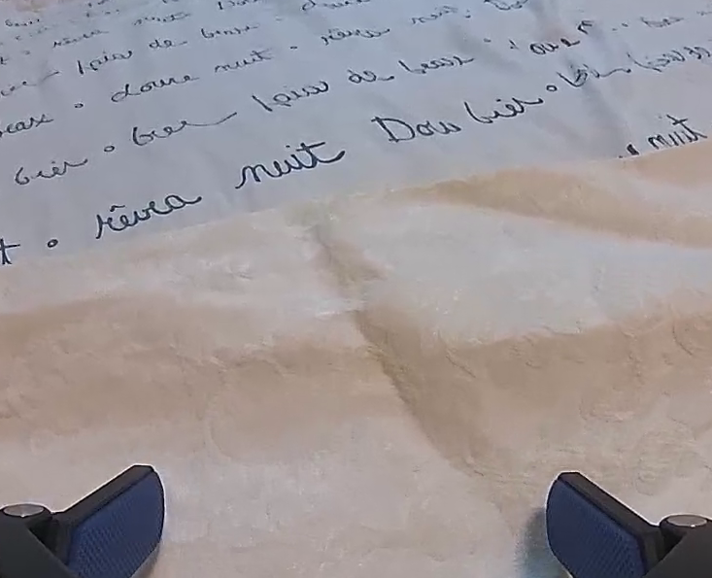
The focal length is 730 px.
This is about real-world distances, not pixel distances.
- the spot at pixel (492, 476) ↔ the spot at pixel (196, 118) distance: 23.1 centimeters
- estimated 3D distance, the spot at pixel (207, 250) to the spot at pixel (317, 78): 14.8 centimeters
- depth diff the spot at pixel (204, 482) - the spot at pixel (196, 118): -15.9 centimeters
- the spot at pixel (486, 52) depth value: 36.8 centimeters
